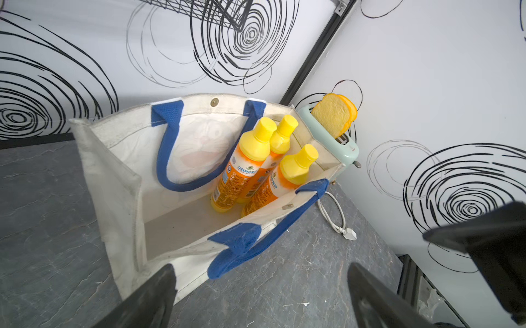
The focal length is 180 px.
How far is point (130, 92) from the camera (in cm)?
41.4
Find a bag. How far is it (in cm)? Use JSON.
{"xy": [156, 152], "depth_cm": 24.0}
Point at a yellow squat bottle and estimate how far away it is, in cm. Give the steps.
Position in the image: (251, 153)
Opposite edges: (230, 158), (257, 171)
Apparent size = sqrt((257 - 230)^2 + (171 - 158)^2) = 30 px
Real size ≈ 5.0 cm
Distance = focal length * real size / apparent size = 180 * 5.0 / 30 = 30.0 cm
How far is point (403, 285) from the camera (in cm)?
55.7
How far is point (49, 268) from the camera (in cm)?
25.4
